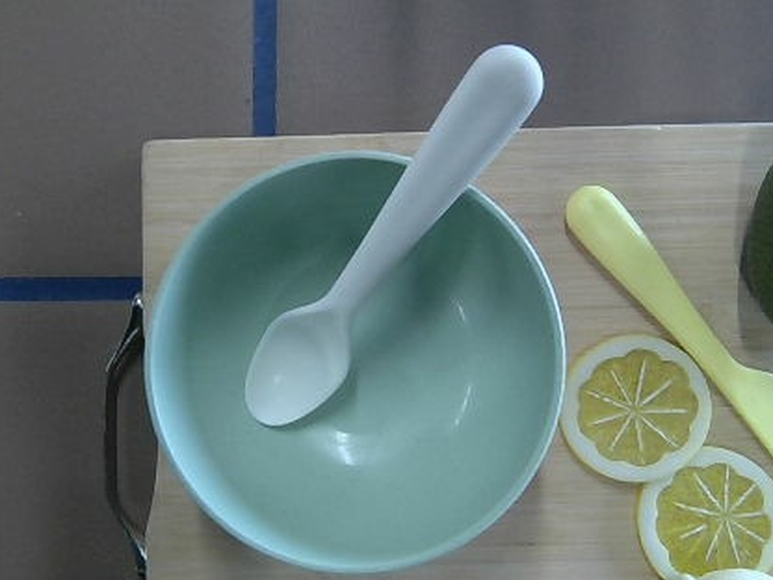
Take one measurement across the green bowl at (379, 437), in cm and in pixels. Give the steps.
Actual size: about 13.5 cm
Edges: (354, 153), (354, 573)
Size in the image = 573 - 153 = 420 px
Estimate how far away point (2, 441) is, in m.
0.368
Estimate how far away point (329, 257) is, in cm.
32.3
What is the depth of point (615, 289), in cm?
34.6
